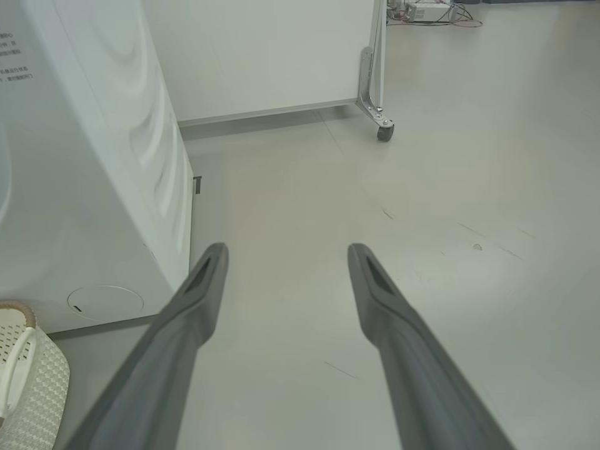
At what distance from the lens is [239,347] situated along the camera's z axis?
20.00 inches

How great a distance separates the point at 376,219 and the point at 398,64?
44.80 inches

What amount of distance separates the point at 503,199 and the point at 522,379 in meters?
0.461

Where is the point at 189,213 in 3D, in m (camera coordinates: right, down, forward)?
(-0.253, -0.026, 0.685)

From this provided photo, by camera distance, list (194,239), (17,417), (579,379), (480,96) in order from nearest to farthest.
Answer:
(17,417) → (579,379) → (194,239) → (480,96)

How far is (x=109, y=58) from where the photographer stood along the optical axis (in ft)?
1.130

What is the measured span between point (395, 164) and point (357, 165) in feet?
0.353

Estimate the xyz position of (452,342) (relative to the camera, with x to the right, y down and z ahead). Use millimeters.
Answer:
(248, 192, 520)

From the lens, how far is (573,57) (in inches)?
60.60

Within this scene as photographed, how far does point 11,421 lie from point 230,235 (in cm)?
46.3

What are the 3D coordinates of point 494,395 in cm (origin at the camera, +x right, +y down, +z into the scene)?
(28.0, 24.8, 45.7)

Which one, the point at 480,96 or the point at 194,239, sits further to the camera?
the point at 480,96

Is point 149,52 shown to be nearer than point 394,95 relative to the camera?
Yes

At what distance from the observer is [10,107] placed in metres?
0.245

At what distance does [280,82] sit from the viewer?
94.7cm

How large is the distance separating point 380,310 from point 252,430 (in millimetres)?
438

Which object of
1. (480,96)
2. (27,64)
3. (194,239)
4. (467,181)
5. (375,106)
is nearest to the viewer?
(27,64)

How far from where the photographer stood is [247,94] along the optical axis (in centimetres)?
93.9

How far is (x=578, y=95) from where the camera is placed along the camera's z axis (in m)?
1.231

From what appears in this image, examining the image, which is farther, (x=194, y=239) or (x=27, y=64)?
(x=194, y=239)

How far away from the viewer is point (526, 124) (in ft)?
3.475

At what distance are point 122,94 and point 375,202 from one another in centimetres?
59.2

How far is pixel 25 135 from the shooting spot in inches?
10.39
